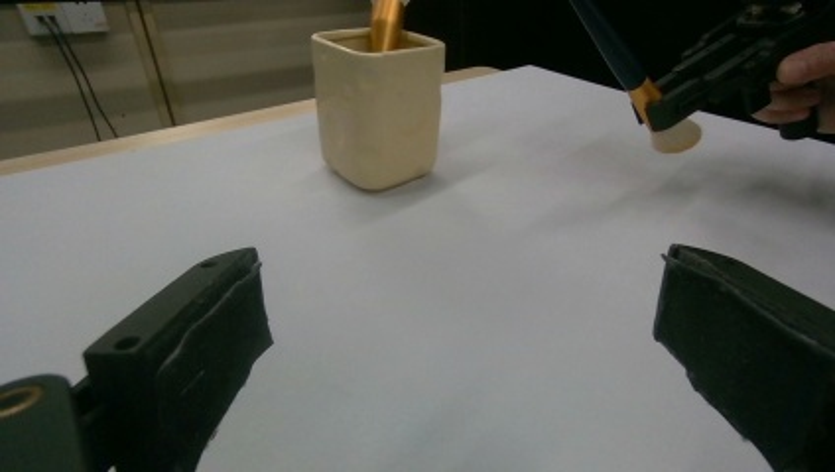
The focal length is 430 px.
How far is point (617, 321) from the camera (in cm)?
24.2
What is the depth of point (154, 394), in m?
0.059
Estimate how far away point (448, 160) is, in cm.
40.3
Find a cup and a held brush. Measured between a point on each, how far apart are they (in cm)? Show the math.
Cup: pixel (381, 105), depth ~ 30.0 cm
Held brush: pixel (631, 67), depth ~ 30.2 cm
Gap across the image ~ 18.0 cm
Depth gap = 30.2 - 30.0 = 0.2 cm
Distance = sqrt(gap across the image**2 + depth gap**2) = sqrt(18.0**2 + 0.2**2) = 18.0 cm
